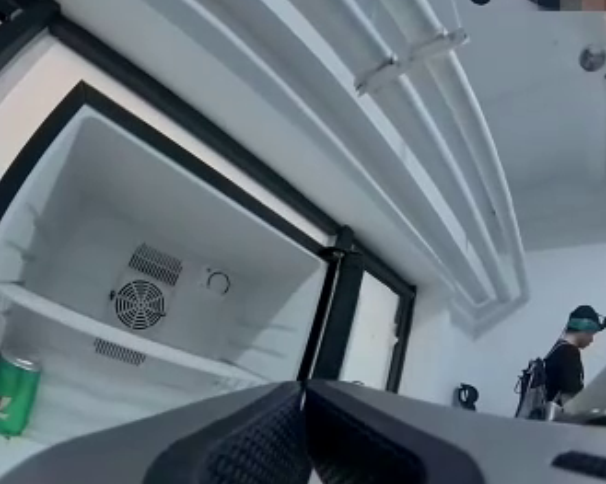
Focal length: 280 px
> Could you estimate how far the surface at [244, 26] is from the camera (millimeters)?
826 mm
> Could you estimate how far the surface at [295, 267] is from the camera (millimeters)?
428 mm
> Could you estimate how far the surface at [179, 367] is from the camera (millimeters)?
441 mm
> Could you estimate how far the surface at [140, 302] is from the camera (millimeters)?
404 mm
